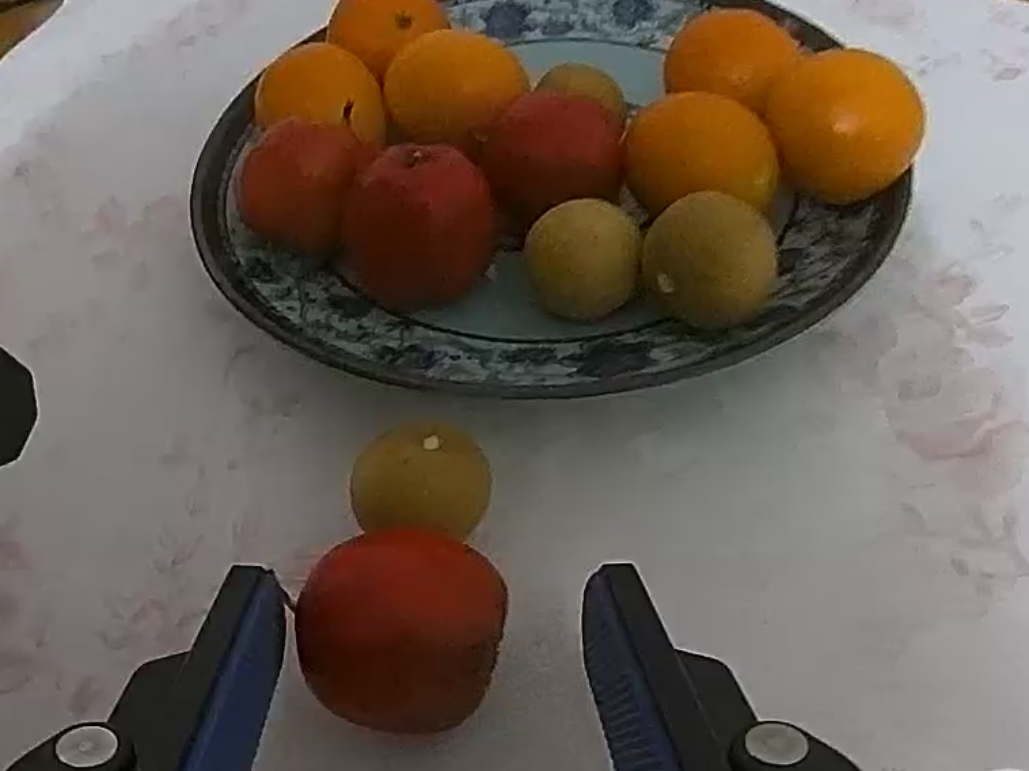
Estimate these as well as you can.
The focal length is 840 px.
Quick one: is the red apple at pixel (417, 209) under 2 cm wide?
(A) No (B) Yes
(A) No
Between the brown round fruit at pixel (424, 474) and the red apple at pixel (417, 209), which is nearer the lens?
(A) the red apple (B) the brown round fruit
(B) the brown round fruit
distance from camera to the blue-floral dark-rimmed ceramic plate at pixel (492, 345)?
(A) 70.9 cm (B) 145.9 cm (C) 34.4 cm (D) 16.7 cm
(D) 16.7 cm
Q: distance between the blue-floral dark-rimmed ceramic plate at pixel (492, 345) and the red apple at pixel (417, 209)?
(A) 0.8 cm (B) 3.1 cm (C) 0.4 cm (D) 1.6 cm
(B) 3.1 cm
